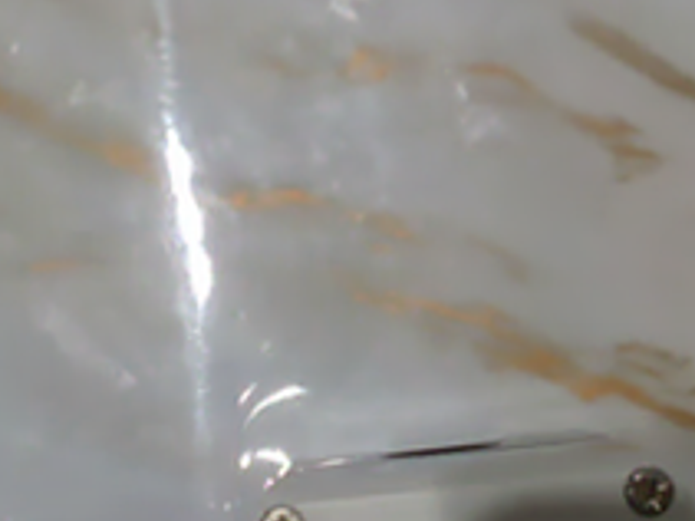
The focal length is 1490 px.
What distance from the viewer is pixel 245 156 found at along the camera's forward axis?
308 millimetres

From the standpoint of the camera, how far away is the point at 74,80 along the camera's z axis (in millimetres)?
309

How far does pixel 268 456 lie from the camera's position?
304mm

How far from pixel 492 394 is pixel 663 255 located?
44 millimetres

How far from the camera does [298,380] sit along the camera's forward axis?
30.5cm

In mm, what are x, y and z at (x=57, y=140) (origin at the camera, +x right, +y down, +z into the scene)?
(-60, -25, 308)

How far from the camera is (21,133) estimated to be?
308 millimetres

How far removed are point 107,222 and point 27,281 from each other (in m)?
0.02

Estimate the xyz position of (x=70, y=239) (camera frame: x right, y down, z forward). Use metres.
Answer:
(-0.057, -0.004, 0.307)

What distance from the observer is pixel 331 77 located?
1.014 ft

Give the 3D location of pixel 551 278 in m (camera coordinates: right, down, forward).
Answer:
(0.041, 0.004, 0.306)

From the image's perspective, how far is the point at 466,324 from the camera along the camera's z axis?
0.31m

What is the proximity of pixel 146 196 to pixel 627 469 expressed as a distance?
120mm

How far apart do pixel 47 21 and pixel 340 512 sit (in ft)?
0.43

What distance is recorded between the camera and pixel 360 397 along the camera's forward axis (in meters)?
0.30

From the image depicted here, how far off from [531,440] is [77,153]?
110 millimetres

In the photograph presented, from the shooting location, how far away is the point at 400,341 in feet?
1.00
